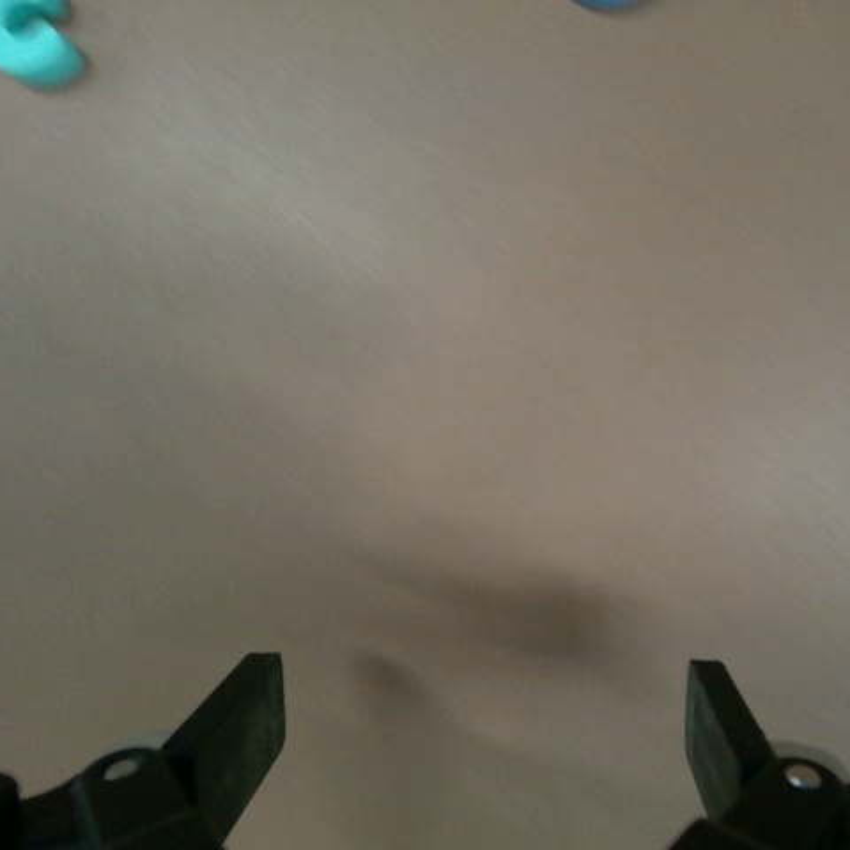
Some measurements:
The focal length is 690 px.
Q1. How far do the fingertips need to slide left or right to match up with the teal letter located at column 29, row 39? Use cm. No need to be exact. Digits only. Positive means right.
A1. -12

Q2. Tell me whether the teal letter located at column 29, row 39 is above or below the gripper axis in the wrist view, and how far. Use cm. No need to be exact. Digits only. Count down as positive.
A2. -16

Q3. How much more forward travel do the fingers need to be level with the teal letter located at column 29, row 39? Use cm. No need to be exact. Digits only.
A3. 2

